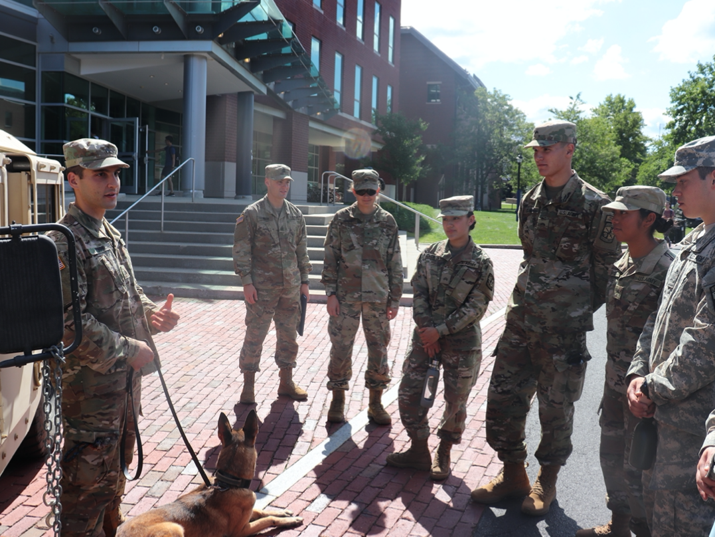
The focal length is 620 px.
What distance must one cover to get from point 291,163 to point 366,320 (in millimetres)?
21454

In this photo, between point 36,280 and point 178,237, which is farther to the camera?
point 178,237

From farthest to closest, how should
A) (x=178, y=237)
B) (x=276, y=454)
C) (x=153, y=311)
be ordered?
(x=178, y=237)
(x=276, y=454)
(x=153, y=311)

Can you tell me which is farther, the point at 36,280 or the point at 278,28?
the point at 278,28

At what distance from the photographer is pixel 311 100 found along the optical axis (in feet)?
82.1

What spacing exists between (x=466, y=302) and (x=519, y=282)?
0.43 metres

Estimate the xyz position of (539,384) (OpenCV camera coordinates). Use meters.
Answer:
(1.23, 0.78, 4.18)

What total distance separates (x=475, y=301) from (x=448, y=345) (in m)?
0.39

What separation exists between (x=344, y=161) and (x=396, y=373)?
1168 inches

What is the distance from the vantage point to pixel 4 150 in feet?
12.8

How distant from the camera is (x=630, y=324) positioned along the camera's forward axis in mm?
3716

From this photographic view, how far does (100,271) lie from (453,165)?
4647 centimetres

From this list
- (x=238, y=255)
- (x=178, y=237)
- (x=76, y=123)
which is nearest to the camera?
(x=238, y=255)

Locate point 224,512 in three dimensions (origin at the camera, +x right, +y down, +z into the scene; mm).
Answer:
(-723, 1324, 3376)

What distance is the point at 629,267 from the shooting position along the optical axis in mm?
3772

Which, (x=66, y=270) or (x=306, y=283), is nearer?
(x=66, y=270)

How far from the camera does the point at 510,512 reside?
4119 millimetres

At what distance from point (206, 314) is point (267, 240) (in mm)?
4452

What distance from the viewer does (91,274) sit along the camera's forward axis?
10.3 ft

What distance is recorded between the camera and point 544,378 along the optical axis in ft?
13.5

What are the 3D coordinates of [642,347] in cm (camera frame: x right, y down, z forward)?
(148, 41, 322)

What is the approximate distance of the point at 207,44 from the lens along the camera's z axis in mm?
15689

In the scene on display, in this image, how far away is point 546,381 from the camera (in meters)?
4.11
